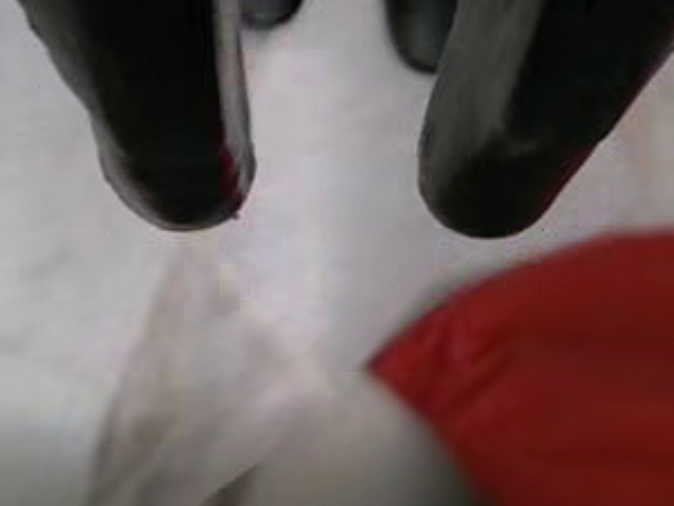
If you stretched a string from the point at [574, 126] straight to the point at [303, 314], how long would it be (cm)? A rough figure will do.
58 centimetres

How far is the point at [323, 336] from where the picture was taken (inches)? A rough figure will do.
26 inches

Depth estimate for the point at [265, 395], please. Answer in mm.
654 millimetres

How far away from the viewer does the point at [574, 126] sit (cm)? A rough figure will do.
7 centimetres

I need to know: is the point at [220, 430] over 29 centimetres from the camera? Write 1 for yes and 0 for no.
1

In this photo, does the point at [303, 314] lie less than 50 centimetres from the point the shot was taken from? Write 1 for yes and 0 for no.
0

